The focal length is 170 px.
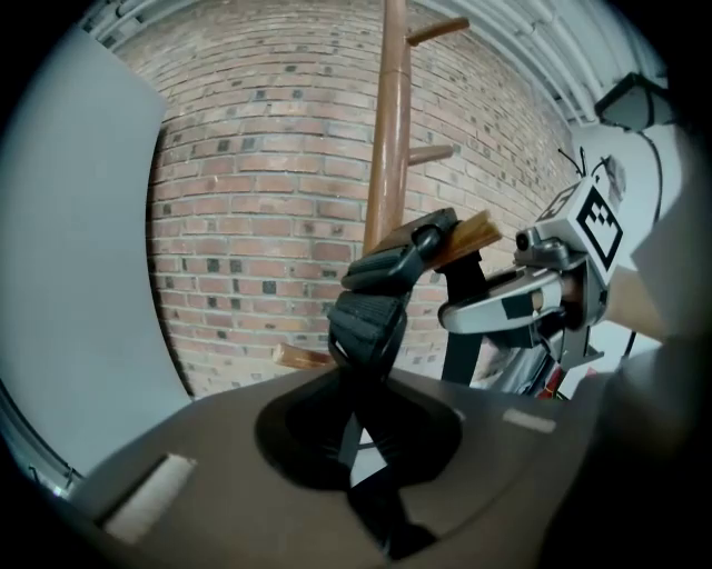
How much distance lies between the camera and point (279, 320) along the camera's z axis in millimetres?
495

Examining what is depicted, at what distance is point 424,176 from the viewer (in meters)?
0.445

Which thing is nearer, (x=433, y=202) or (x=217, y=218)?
(x=217, y=218)

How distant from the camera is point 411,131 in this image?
39.7 cm

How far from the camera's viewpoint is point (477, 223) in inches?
2.74

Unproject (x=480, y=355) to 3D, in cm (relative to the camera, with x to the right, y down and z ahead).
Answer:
(66.8, 38.2, 72.4)

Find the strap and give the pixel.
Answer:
(365, 322)

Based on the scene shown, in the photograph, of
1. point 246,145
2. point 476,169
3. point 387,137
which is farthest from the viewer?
point 476,169

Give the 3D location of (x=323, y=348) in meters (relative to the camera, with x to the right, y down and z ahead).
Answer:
(-0.107, 0.226, 0.552)

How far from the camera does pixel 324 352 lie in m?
0.557

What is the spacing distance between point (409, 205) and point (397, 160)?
39.2cm

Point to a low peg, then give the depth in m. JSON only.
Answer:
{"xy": [467, 236], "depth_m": 0.080}

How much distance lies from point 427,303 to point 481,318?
49.7 cm

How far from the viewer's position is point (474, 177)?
471 millimetres

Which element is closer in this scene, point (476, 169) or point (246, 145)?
point (246, 145)

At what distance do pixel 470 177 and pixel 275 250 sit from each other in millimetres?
698

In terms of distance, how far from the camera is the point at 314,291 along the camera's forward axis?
49.1cm

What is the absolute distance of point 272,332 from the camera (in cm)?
50.2

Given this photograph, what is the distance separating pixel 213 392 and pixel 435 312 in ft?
3.296
